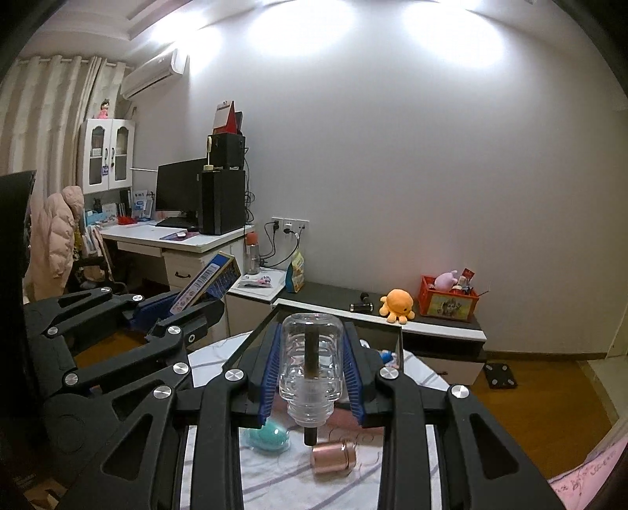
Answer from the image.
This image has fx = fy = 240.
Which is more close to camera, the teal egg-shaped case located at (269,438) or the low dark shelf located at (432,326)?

the teal egg-shaped case

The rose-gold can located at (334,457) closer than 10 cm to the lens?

no

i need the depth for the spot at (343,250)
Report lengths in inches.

55.8 in

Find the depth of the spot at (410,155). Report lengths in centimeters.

113.3 cm

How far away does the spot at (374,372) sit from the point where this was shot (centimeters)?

7.7 cm

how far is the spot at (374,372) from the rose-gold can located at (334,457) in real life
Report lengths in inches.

9.2 in

